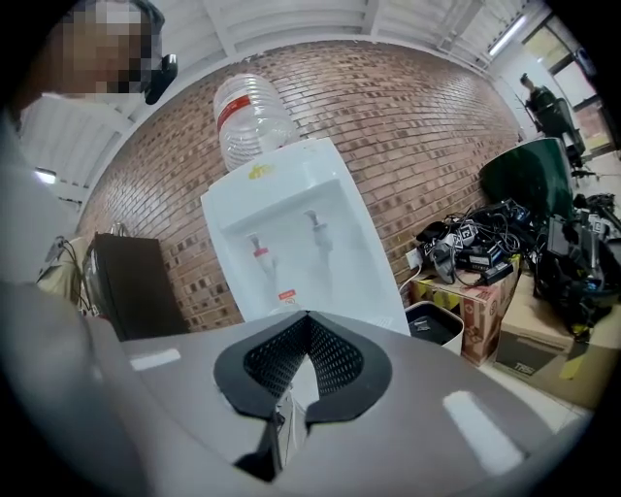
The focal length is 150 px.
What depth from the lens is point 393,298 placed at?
24.3 centimetres

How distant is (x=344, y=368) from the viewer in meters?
0.066

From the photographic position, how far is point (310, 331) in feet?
0.319

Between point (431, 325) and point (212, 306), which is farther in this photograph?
point (212, 306)

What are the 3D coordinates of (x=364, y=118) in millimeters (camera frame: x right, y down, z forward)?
(310, -732, 663)

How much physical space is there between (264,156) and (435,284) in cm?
70.9

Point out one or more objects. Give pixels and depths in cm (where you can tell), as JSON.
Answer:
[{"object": "water bottle", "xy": [250, 116]}, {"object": "small bin", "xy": [437, 322], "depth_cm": 42.5}]

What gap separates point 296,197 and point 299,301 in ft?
0.623

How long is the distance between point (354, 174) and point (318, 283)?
0.619 metres

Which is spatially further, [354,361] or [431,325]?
[431,325]

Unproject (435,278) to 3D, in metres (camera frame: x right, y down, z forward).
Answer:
(0.538, 0.142, 0.514)

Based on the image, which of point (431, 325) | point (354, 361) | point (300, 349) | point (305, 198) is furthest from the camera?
point (431, 325)

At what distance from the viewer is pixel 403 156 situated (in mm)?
664

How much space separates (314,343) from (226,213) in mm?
254

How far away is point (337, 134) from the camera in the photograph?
0.664 m

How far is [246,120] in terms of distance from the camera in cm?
29.4

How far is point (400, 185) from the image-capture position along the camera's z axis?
664 millimetres

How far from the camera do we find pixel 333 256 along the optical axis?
246 mm
